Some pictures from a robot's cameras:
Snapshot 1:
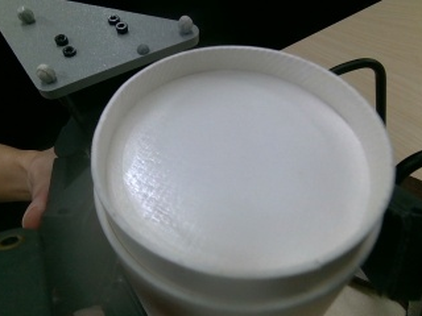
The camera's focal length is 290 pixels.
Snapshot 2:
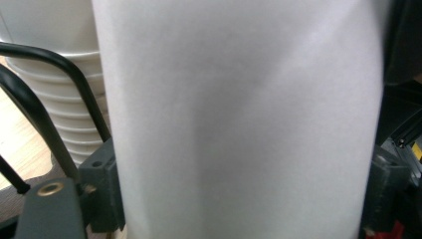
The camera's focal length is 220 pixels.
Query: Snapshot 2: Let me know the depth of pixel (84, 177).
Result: 6.8 cm
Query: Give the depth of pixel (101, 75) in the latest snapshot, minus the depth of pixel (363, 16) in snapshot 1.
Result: -37.5 cm
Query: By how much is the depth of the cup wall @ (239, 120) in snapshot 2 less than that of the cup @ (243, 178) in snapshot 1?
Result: 2.2 cm
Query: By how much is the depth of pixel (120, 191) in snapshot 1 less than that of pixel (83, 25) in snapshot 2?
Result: 4.5 cm
